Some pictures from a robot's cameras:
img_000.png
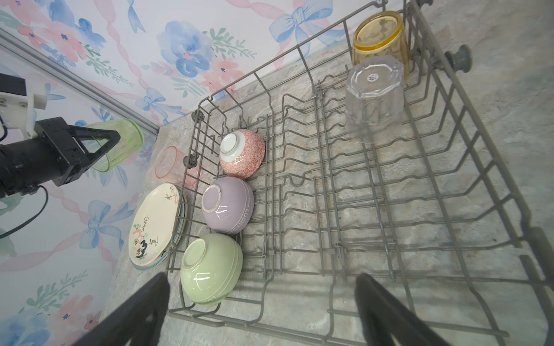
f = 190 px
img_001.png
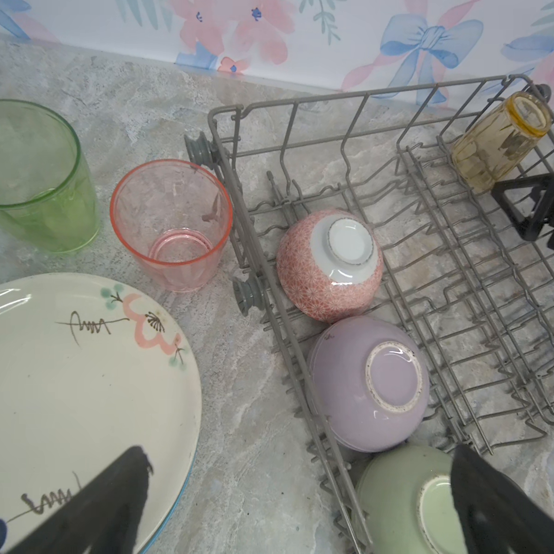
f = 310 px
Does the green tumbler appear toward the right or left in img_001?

left

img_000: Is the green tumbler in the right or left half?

left

